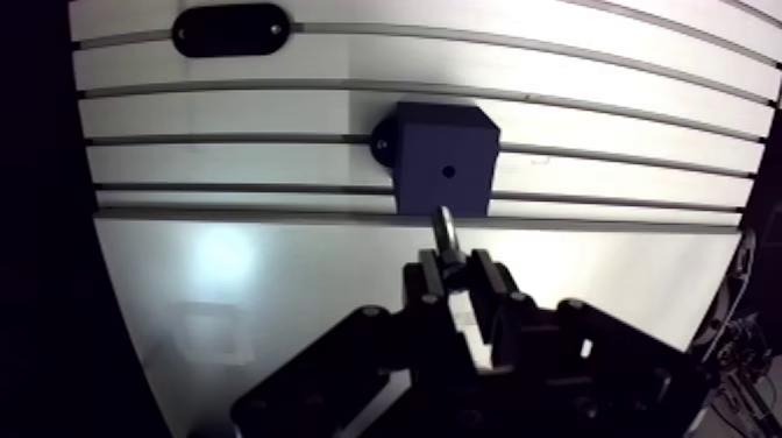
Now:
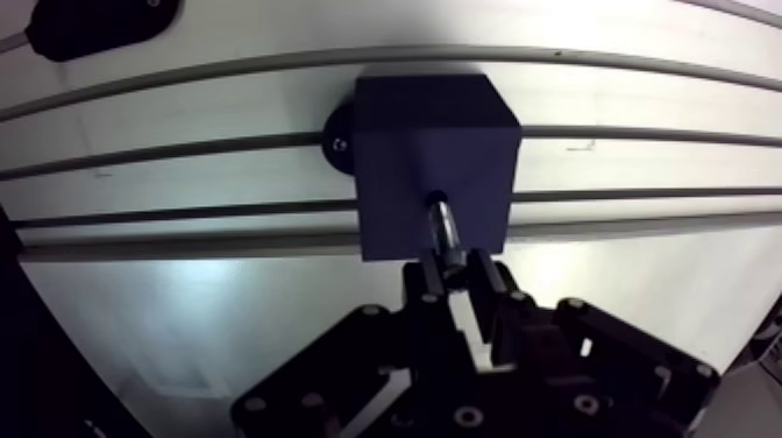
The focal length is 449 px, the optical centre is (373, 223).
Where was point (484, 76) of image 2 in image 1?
[478, 107]
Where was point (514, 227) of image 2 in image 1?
[491, 218]
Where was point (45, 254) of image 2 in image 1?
[120, 214]
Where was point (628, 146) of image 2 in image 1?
[575, 163]
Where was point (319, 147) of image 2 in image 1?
[367, 146]
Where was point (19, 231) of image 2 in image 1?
[98, 193]
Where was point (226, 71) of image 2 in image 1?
[310, 86]
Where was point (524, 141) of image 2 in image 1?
[500, 154]
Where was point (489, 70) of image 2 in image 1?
[482, 104]
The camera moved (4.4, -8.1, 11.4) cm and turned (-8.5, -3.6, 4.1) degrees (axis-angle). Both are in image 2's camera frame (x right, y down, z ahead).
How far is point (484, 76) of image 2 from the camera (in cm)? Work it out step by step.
In image 1: (478, 107)
Lens distortion: too large to triangulate
Estimated depth ≈ 23.6 cm
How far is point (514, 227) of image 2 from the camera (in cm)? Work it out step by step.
In image 1: (491, 218)
Lens distortion: small
With the camera's turn undone = (491, 218) rotated by (8.5, 3.6, -4.1) degrees = (521, 140)
Disparity in y = 140 − 227 = -87 px
Pixels from centre = 140 − 223 = -83 px
Depth = (focal length × move down − pixels from centre × move ahead) ÷ disparity = (449 × (-8.1) − (-83) × 11.4) ÷ (-87) = (-3636.9 − (-946.2)) ÷ (-87) = -2690.7 ÷ (-87) = 30.9 cm
